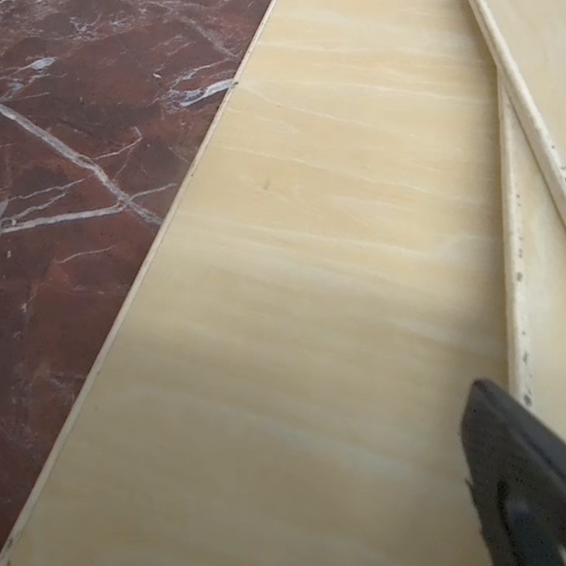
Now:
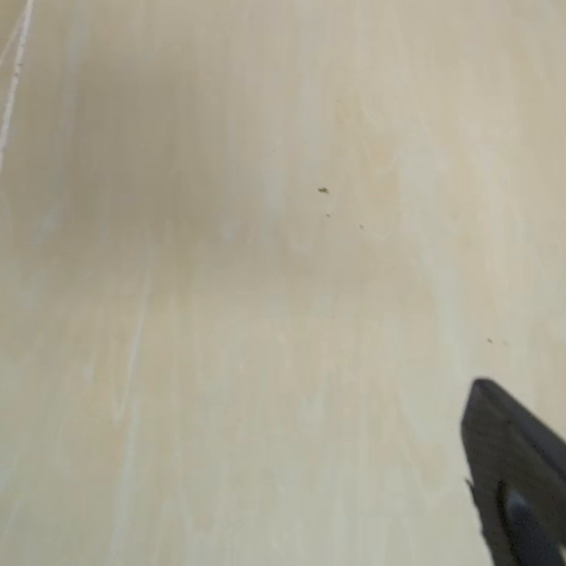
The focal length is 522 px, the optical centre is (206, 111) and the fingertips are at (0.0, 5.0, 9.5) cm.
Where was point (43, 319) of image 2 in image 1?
out of view
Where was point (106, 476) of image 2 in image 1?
out of view
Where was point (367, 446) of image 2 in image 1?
out of view
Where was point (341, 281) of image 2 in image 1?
out of view
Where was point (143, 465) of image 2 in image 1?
out of view
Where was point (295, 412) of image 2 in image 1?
out of view
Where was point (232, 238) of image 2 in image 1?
out of view
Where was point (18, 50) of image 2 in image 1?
[548, 153]
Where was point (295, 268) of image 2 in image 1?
out of view
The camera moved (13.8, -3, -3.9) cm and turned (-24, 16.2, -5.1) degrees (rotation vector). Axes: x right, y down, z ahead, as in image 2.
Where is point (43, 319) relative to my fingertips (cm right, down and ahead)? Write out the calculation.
Same point in image 1: out of view, so can't triangulate
Estimated depth ≈ 18.5 cm
Right of the camera ≈ -5.8 cm
Down from the camera ≈ 6.9 cm
Offset = (right, down, depth) − fingertips = (-5.8, 6.9, 18.5) − (0.0, 5.0, 9.5) = (-5.8, 1.9, 9.0) cm
Would the fingertips close on that exact spot? no
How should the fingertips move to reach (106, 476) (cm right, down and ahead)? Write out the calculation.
Same point in image 1: out of view, so can't triangulate
Estimated depth ≈ 17.1 cm
Right of the camera ≈ -3.3 cm
Down from the camera ≈ 11.2 cm
Offset = (right, down, depth) − fingertips = (-3.3, 11.2, 17.1) − (0.0, 5.0, 9.5) = (-3.3, 6.2, 7.6) cm
Would the fingertips close on that exact spot? no
